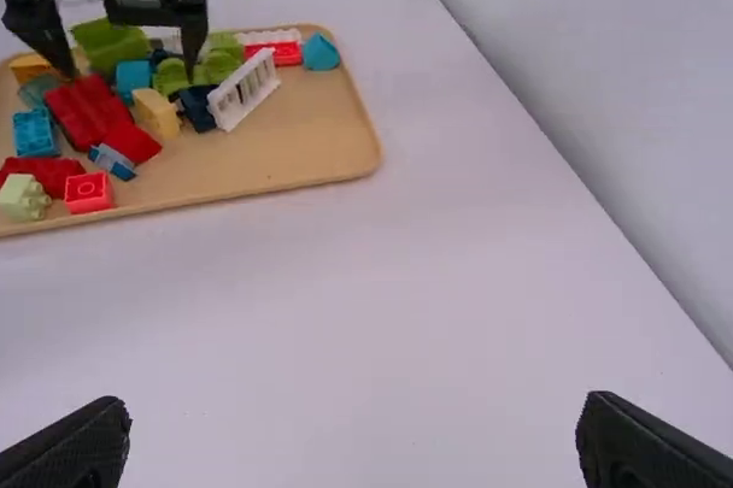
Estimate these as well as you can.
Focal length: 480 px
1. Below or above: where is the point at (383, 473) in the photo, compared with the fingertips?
Below
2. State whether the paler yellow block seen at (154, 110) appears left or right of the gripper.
Left
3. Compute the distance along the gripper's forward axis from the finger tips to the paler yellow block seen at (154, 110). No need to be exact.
15 inches
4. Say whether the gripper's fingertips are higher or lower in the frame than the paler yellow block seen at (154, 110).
Lower
